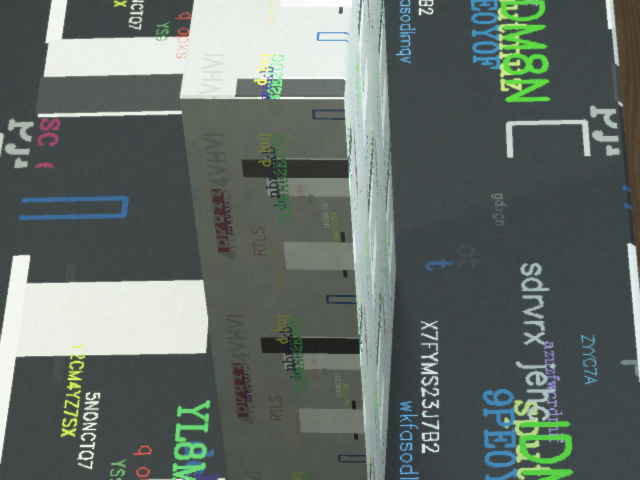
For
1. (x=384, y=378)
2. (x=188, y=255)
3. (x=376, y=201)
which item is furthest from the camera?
(x=188, y=255)

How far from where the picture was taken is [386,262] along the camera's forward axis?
1.02 metres

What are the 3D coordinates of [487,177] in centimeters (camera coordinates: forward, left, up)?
(113.8, -7.8, 2.9)

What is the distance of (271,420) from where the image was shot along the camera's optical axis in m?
0.88

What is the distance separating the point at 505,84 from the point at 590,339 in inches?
6.60

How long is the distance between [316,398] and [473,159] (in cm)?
30.2

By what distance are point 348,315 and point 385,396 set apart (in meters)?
0.19

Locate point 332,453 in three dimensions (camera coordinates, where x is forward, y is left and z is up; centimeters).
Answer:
(89.2, -0.5, -7.8)

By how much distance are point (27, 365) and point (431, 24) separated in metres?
0.28

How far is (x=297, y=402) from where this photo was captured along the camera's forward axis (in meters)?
0.87

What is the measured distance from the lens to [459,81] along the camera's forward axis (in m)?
1.19

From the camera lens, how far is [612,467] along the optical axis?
1017mm

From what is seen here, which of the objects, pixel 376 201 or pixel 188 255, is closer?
pixel 376 201

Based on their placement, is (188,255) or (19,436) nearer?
(19,436)

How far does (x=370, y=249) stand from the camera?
908 millimetres

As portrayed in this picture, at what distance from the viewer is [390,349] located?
1.06 m

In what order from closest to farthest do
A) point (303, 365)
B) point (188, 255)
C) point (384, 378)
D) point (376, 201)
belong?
1. point (303, 365)
2. point (376, 201)
3. point (384, 378)
4. point (188, 255)

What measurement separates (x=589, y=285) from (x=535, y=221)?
0.151ft

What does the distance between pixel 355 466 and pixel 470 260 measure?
225 mm

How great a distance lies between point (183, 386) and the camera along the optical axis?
41.72 inches

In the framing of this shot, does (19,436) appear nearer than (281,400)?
No

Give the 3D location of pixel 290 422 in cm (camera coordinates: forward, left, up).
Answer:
(88.0, 1.1, -6.6)

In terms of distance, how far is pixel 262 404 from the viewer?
874 mm
